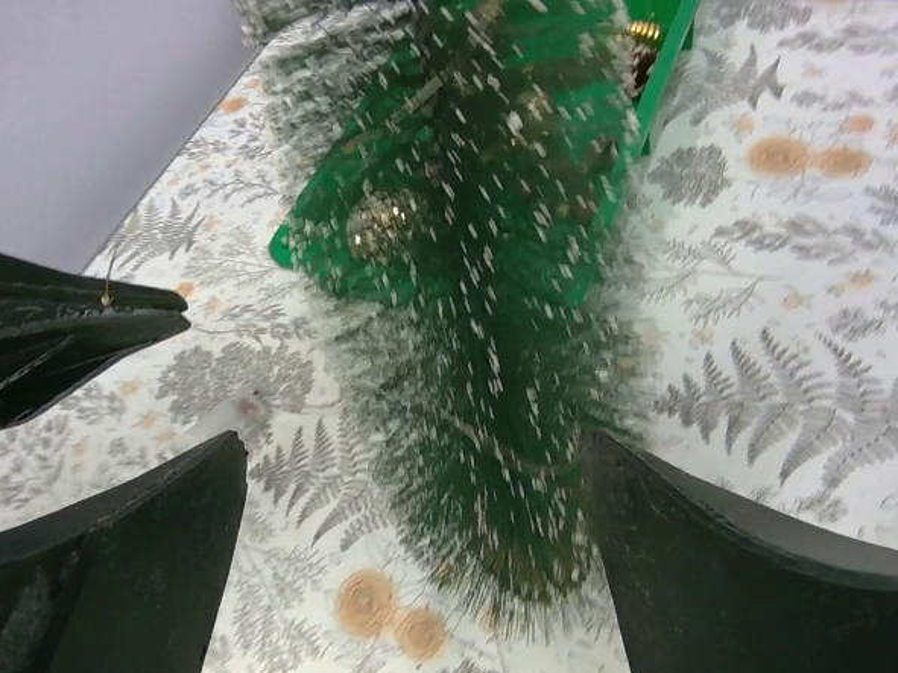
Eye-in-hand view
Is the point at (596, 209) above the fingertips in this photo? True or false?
True
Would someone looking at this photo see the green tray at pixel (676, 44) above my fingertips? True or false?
True
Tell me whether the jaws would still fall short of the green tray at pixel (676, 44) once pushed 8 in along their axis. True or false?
True
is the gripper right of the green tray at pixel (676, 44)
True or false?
False
